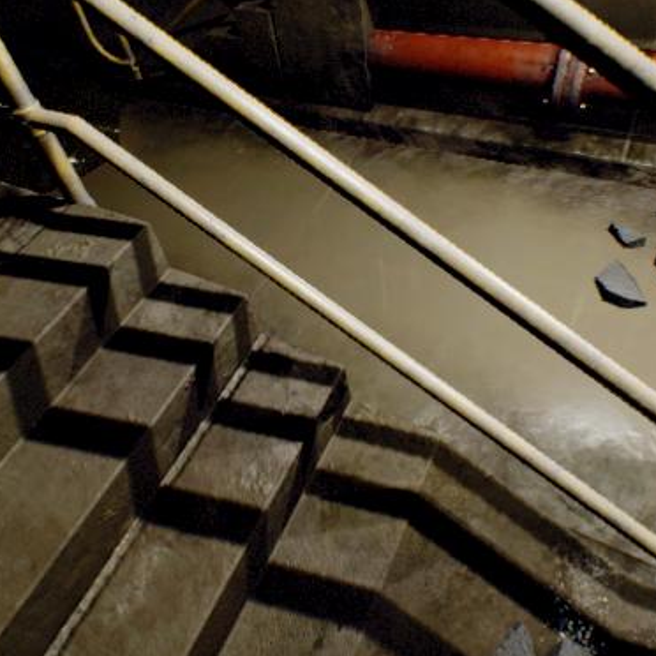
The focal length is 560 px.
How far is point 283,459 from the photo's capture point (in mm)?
1321

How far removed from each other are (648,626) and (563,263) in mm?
1317

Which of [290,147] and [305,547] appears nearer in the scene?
[290,147]

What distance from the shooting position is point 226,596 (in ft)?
3.99

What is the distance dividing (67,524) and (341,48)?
249 cm

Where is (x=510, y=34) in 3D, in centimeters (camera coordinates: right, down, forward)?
(86, -140, 255)

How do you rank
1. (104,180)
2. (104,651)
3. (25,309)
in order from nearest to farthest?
(104,651) < (25,309) < (104,180)

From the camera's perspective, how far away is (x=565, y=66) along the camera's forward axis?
2294mm

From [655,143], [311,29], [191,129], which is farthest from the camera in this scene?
[191,129]

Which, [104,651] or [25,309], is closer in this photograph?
[104,651]

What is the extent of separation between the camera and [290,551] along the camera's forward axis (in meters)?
1.38

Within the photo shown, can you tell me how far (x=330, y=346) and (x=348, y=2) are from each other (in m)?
1.64

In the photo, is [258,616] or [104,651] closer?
[104,651]

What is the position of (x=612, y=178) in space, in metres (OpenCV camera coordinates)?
(1.30, -0.70, 2.60)

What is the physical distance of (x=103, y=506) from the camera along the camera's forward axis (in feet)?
3.81

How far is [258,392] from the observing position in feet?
4.68

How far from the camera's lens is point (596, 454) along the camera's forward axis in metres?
1.92

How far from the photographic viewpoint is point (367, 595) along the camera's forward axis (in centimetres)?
131

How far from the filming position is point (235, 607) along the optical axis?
1277 mm

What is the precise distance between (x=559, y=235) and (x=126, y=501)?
204 cm

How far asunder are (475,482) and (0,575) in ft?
3.44

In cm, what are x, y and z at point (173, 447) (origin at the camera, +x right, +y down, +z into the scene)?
(-36, 26, 132)

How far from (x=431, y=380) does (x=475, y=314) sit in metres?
1.04
